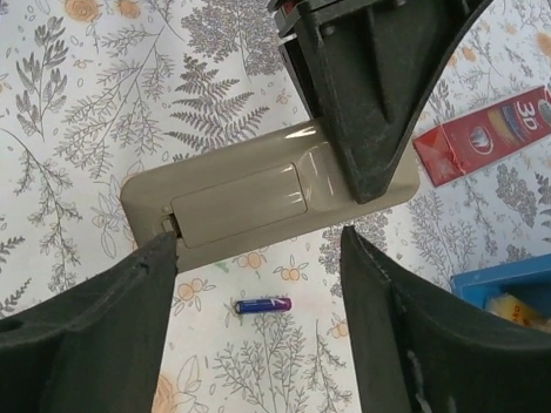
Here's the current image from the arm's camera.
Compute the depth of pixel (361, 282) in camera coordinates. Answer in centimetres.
Approximately 11.8 cm.

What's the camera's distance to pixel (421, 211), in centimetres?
That's 45.7 cm.

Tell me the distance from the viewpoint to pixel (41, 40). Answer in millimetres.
That's 356 mm.

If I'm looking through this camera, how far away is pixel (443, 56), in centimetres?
Approximately 17.8 cm.

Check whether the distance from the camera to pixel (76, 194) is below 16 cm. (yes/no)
No.

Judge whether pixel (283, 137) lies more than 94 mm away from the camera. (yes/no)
Yes.

